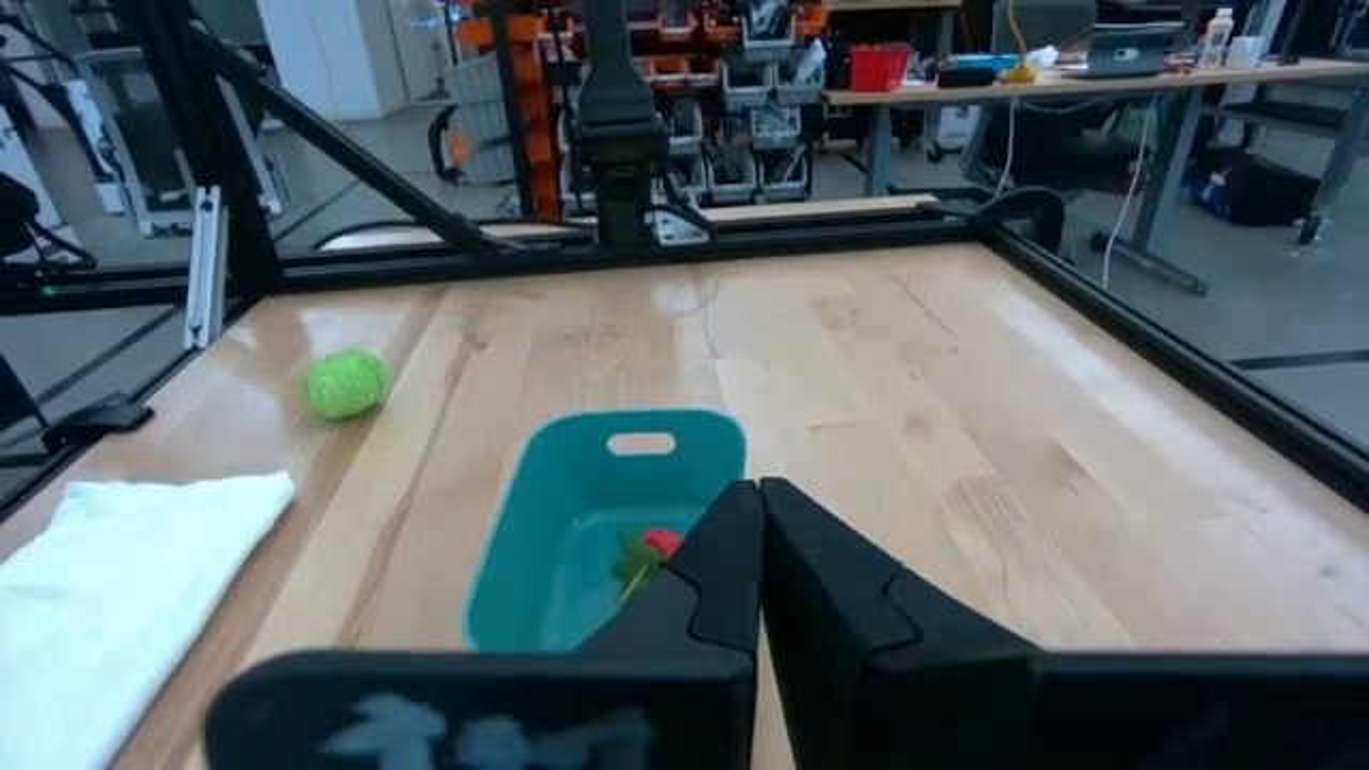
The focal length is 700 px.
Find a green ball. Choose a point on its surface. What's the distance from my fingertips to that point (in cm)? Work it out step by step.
Where the fingertips would meet: pixel (754, 506), depth ≈ 10.9 cm
Green ball: pixel (349, 377), depth ≈ 45.9 cm
Forward = object depth - fingertip depth = 45.9 - 10.9 = 35.0 cm
Right of the fingertips ≈ -23.4 cm
Down from the fingertips ≈ -2.6 cm
Distance = √(forward² + right² + down²) = √(35.0² + (-23.4)² + (-2.6)²) = 42.2 cm
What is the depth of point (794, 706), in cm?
8.1
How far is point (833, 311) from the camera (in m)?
0.595
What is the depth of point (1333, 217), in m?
3.321
